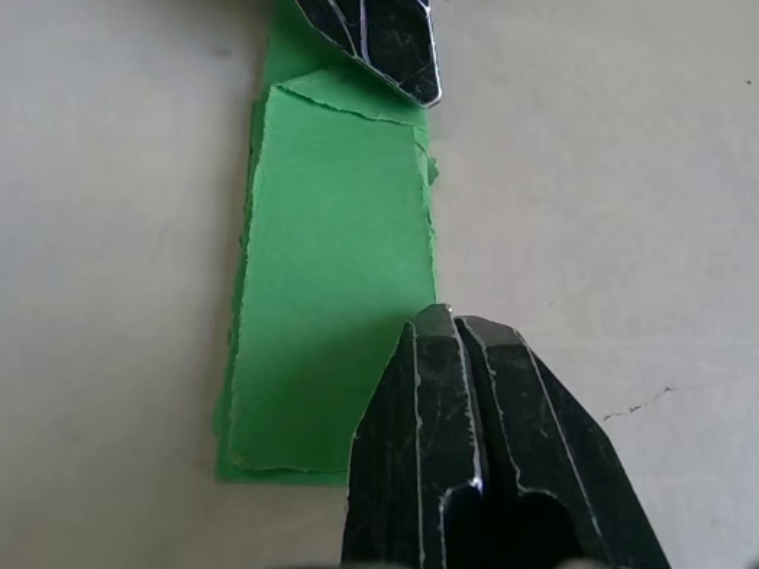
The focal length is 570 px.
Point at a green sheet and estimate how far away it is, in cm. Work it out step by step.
Pixel: (335, 272)
Opposite edges: (243, 233), (431, 256)
Apparent size = √((431 − 243)² + (256 − 233)²) = 189 px
Real size ≈ 3.7 cm
Distance from the camera = focal length × real size ÷ apparent size = 570 × 3.7 ÷ 189 = 11.2 cm
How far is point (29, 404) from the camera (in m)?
0.087
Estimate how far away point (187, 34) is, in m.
0.130
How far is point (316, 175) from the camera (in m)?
0.116
